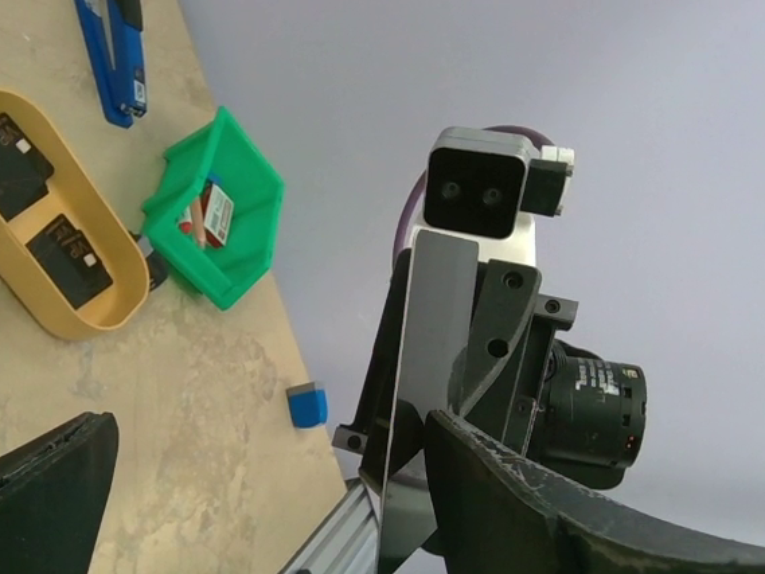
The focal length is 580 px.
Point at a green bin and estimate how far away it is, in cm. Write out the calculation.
Position in the image: (244, 167)
Edges: (168, 150), (266, 272)
Size in the image = sqrt((266 - 168)**2 + (272 - 150)**2) = 156 px
Real size ~ 17.5 cm
Distance from the camera = focal length * real size / size in the image = 580 * 17.5 / 156 = 65.1 cm
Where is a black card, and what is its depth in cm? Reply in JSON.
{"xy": [10, 170], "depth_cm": 43.0}
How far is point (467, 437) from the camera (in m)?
0.119
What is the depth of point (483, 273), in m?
0.236
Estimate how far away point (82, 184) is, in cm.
46.5
